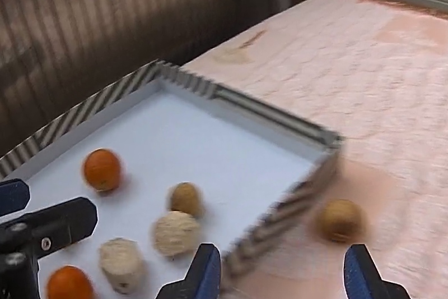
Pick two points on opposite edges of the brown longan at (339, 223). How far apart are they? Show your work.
Actual span ≈ 2.8 cm
Endpoints: (336, 243), (345, 199)
Span in the image = √((345 − 336)² + (243 − 199)²) = 45 px
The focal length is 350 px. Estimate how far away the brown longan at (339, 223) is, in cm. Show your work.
Distance = focal length × actual span ÷ span in the image = 350 × 2.8 ÷ 45 = 21.8 cm
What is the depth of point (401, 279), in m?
0.188
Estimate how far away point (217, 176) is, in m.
0.256
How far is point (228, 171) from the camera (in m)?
0.259
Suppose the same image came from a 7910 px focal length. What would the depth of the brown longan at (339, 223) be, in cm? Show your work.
Distance = focal length × actual span ÷ span in the image = 7910 × 2.8 ÷ 45 = 492.2 cm
